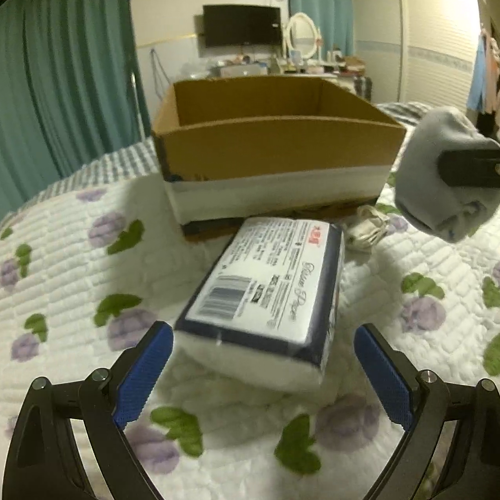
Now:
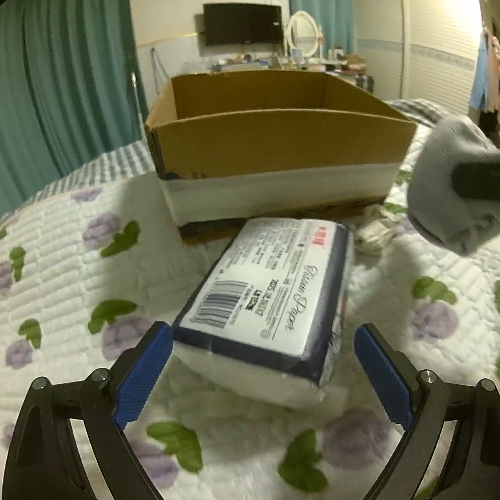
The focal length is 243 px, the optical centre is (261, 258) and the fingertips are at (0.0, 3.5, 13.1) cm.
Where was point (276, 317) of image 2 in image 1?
[280, 309]
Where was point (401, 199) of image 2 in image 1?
[392, 199]
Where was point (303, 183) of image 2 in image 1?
[298, 185]
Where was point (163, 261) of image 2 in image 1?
[166, 258]
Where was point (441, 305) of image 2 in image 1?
[430, 300]
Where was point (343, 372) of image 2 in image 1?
[336, 360]
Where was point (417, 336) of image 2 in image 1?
[405, 328]
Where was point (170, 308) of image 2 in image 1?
[174, 301]
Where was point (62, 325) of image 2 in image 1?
[68, 319]
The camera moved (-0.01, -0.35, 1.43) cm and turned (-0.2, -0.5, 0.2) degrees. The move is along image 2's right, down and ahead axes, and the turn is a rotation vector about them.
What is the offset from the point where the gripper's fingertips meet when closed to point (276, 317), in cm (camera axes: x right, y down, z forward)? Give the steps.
Same point in image 1: (280, 309)
Lens distortion: small
Corrected for the turn = (280, 309) rotated by (0.2, 0.5, -0.2) degrees = (282, 308)
Disparity in y = 308 - 317 = -9 px, too small to triangulate
Depth by eye: about 10.7 cm
Right of the camera = (x - centre x) * depth / focal length = (276 - 261) * 10.7 / 243 = 0.7 cm
Down from the camera = (y - centre y) * depth / focal length = (317 - 258) * 10.7 / 243 = 2.6 cm
From the fingertips = (right, down, depth) - fingertips = (0.7, 2.6, 10.7) - (0.0, 3.5, 13.1) = (0.7, -0.9, -2.4) cm
Between the fingers? maybe
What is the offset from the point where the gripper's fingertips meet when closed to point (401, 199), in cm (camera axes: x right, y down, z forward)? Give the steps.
Same point in image 1: (392, 199)
Lens distortion: too large to triangulate
Depth by eye: about 25.5 cm
Right of the camera: about 17.1 cm
Down from the camera: about -7.3 cm
From the fingertips = (right, down, depth) - fingertips = (17.1, -7.3, 25.5) - (0.0, 3.5, 13.1) = (17.1, -10.8, 12.4) cm
Between the fingers? no
